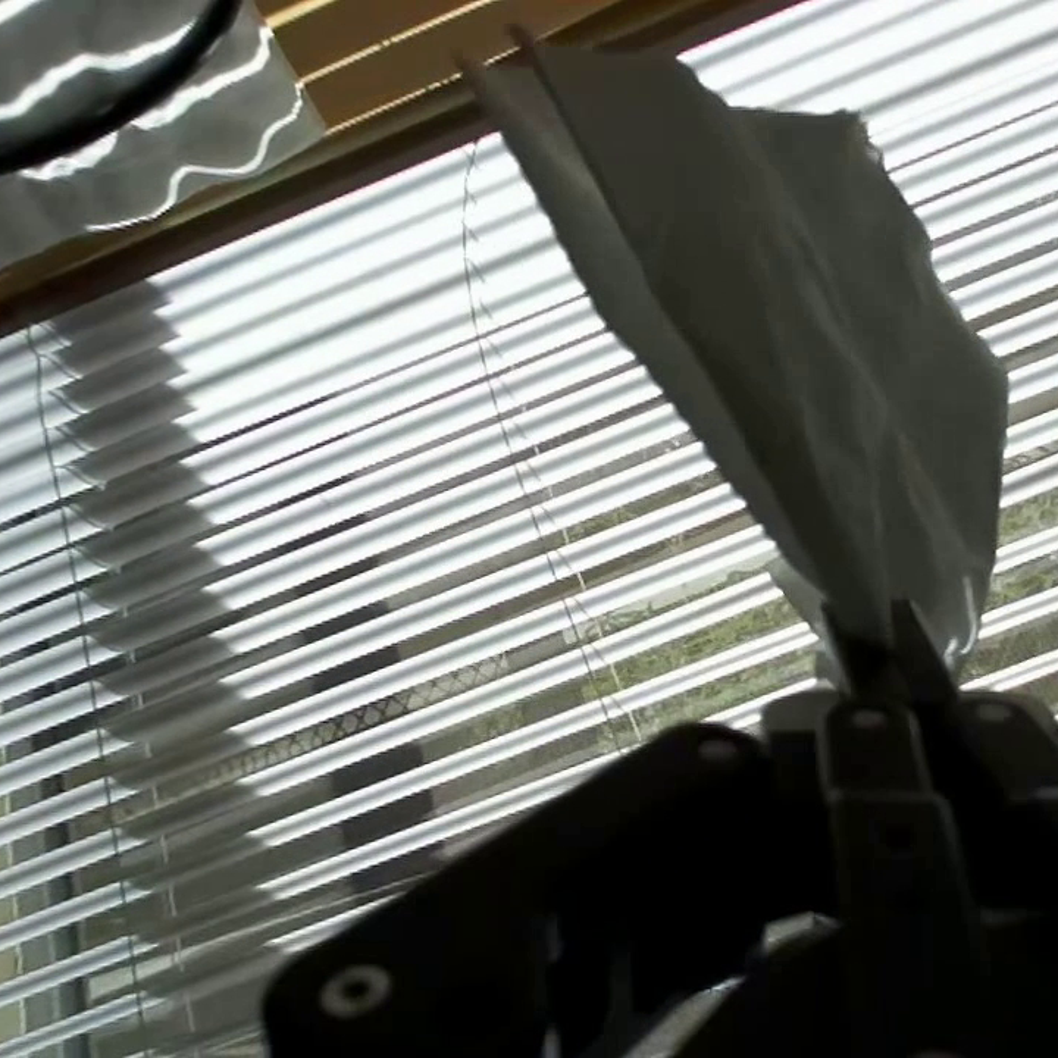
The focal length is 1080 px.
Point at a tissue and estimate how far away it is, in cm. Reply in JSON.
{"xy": [816, 325], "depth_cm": 15.5}
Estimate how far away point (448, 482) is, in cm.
47.3
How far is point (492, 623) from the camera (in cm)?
45.3
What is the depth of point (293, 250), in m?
0.510
